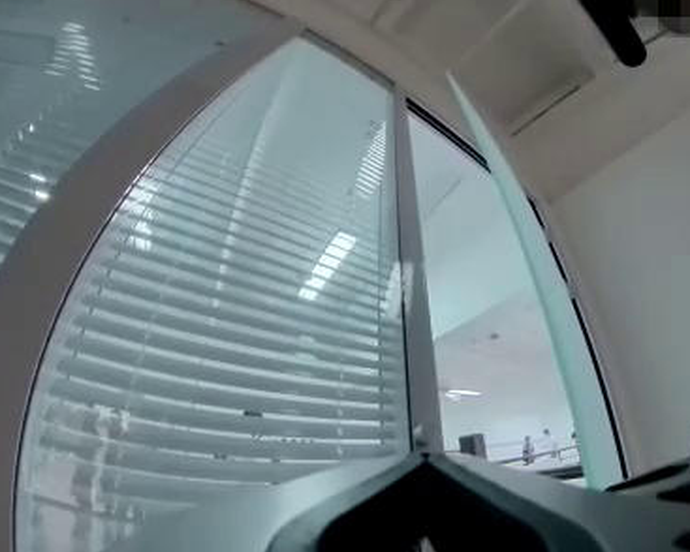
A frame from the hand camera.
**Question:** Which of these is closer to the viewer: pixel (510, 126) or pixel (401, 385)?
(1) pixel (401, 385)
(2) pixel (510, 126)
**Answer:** (1)

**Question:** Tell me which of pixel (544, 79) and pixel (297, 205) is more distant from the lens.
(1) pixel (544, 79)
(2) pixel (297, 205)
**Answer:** (1)

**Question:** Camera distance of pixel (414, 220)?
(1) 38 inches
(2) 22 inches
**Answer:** (2)

